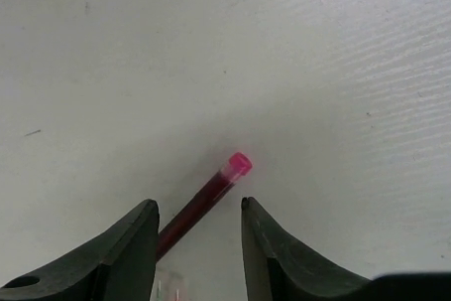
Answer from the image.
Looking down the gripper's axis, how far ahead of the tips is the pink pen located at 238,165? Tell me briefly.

Approximately 2.3 cm.

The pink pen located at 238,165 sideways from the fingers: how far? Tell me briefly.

Roughly 1.6 cm to the right.

